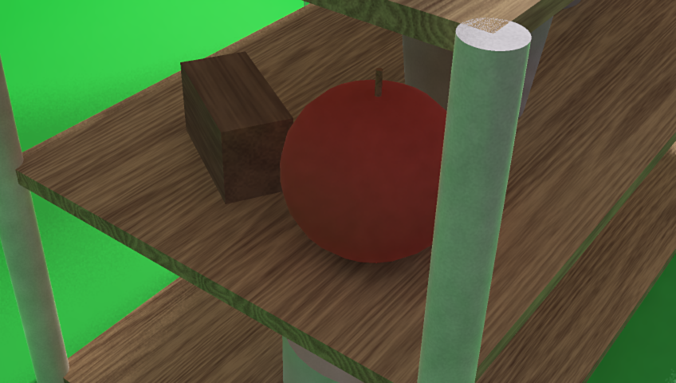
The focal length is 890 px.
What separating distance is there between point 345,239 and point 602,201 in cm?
12.6

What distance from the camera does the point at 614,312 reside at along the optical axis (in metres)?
0.51

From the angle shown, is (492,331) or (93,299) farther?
(93,299)

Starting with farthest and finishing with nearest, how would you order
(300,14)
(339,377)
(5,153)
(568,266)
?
(300,14) > (339,377) > (5,153) > (568,266)

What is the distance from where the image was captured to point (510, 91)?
20.6 centimetres

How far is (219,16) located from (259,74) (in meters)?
0.47

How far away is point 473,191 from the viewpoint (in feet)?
0.73

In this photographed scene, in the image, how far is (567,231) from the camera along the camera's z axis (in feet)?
1.17

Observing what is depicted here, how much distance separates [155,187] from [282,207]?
0.06m

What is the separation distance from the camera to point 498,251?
34.6 centimetres

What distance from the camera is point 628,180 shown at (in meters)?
0.39

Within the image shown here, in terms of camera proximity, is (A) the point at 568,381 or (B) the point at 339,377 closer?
(B) the point at 339,377

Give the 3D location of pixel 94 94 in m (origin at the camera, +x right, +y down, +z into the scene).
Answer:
(-0.194, -0.077, 0.710)

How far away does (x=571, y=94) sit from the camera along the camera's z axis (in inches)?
17.63

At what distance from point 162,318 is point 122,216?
15.1cm

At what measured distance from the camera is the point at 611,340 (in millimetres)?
491

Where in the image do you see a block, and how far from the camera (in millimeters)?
(235, 124), 351 millimeters

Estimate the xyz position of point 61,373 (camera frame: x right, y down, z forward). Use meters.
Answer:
(-0.142, 0.093, 0.458)
